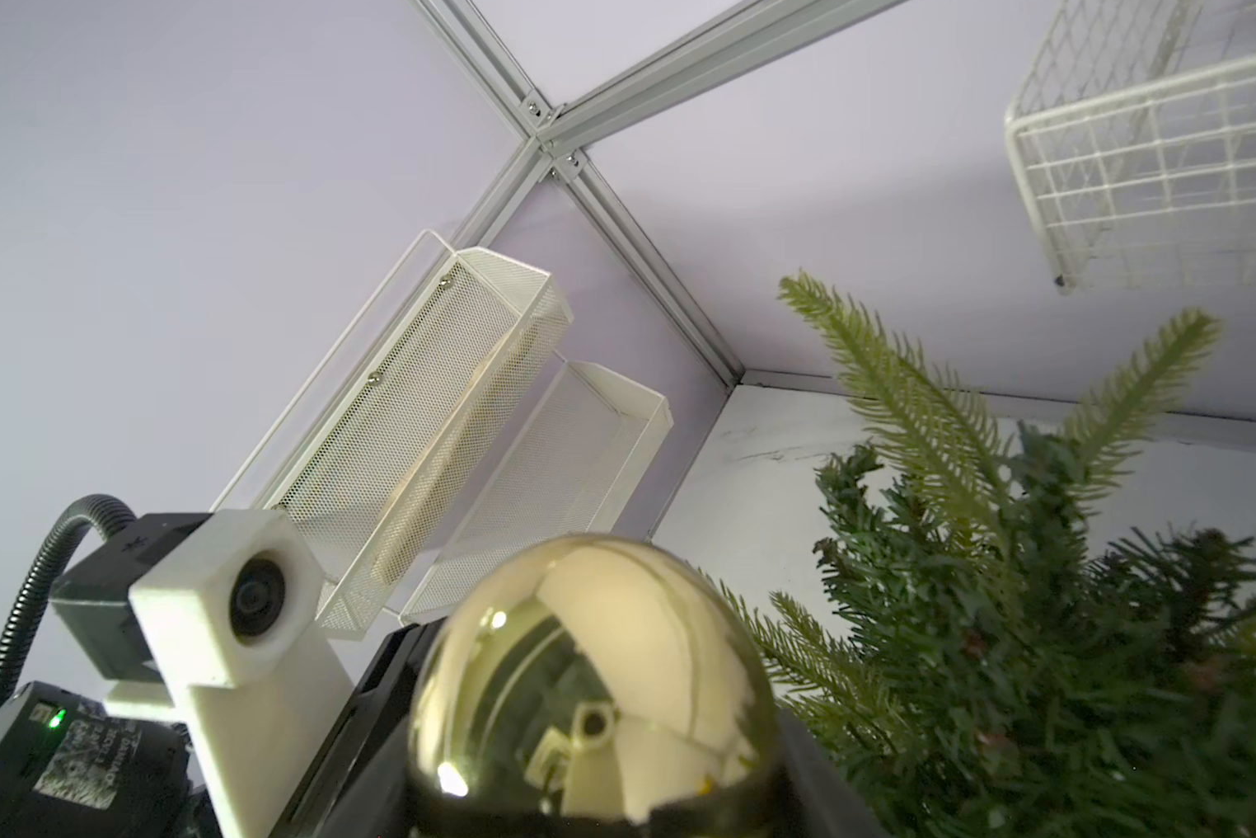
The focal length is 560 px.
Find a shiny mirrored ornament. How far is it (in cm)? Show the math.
Position in the image: (593, 720)
Endpoints: (410, 733), (776, 733)
Span in the image = 776 − 410 = 366 px
True span ≈ 4.8 cm
Depth = focal length × true span ÷ span in the image = 560 × 4.8 ÷ 366 = 7.3 cm
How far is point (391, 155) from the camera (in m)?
0.534
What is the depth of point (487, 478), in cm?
61.4
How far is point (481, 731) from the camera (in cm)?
6.9
